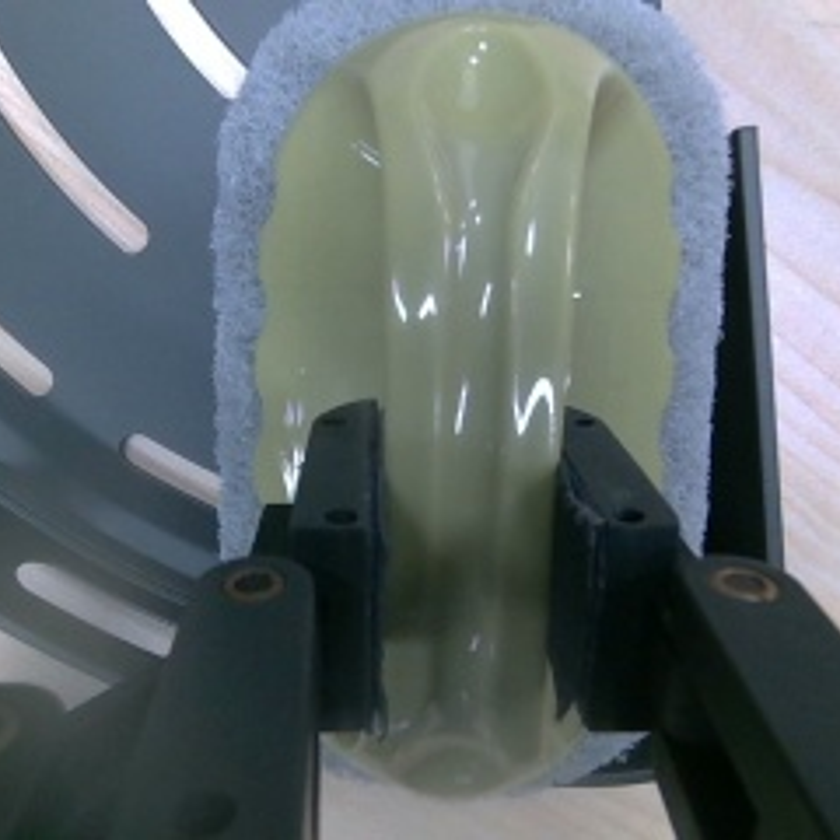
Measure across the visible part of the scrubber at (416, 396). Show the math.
True size ≈ 8.0 cm
Endpoints: (219, 393), (709, 402)
Size in the image = sqrt((709 - 219)^2 + (402 - 393)^2) = 490 px
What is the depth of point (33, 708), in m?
0.060
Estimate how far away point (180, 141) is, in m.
0.167
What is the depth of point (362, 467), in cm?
8.5
